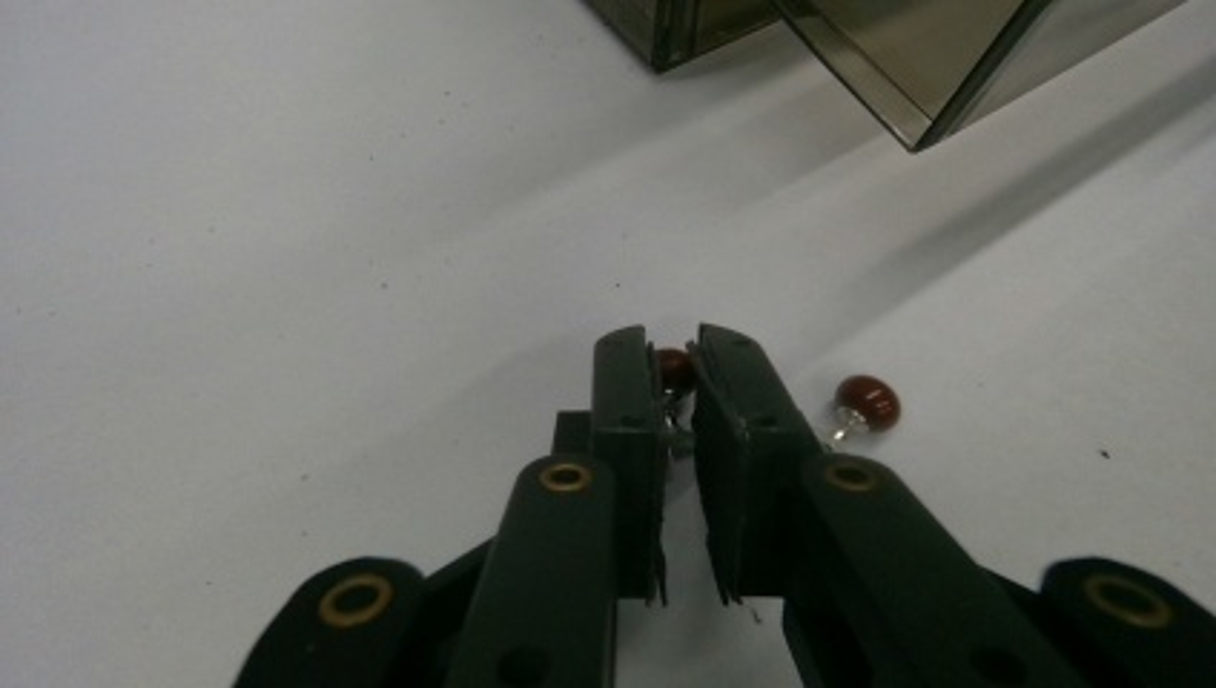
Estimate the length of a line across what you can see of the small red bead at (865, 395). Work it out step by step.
Physical size ≈ 1.1 cm
Edge pixels: (846, 380), (895, 420)
Size in the image = √((895 − 846)² + (420 − 380)²) = 63 px
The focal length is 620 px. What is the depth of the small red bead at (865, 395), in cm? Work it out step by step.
Depth = focal length × physical size ÷ size in the image = 620 × 1.1 ÷ 63 = 10.8 cm
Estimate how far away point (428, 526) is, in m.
0.11
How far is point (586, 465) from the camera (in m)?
0.07
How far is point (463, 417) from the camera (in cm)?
11.5
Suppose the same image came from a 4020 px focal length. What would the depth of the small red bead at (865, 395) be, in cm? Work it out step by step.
Depth = focal length × physical size ÷ size in the image = 4020 × 1.1 ÷ 63 = 70.2 cm
